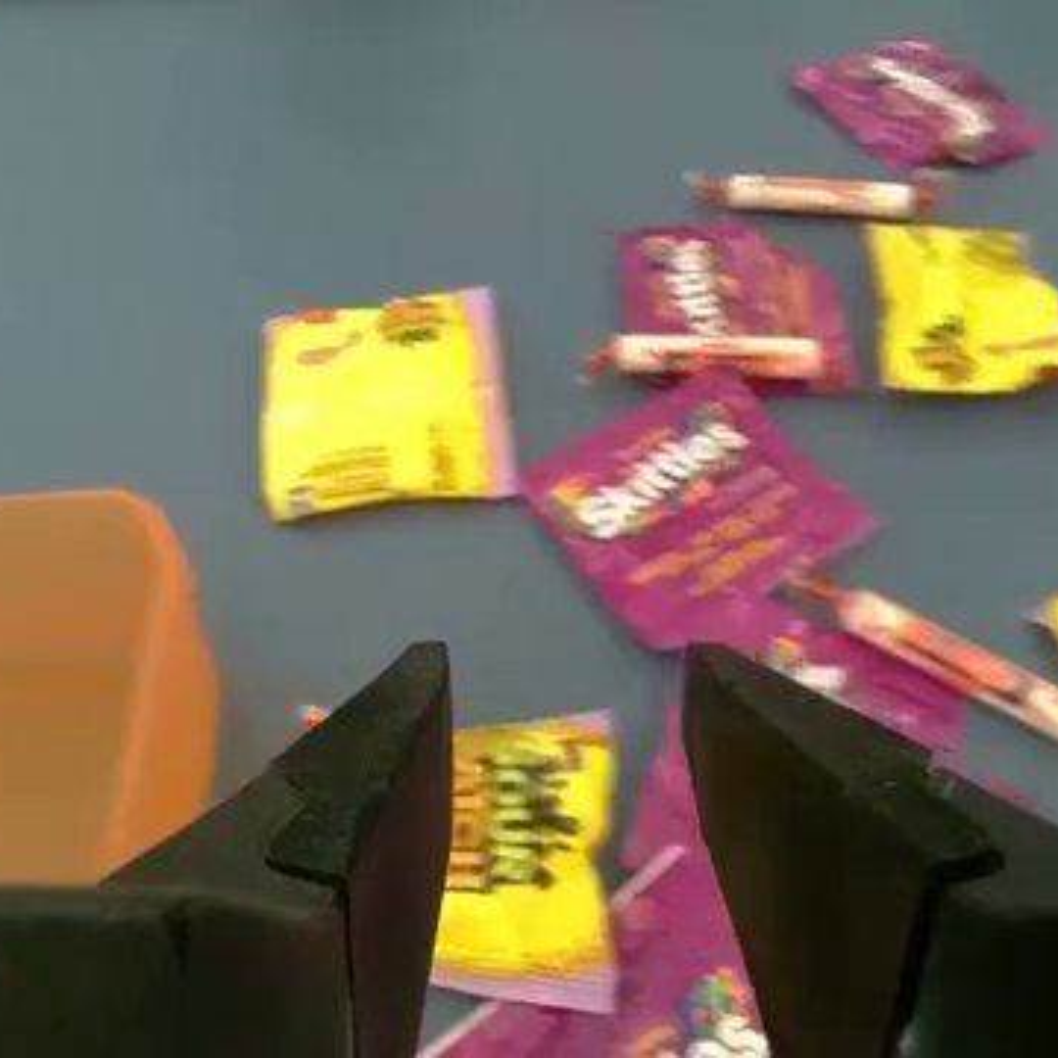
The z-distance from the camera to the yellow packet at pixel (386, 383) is 0.304 m.
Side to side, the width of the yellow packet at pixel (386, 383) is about 0.077 m.
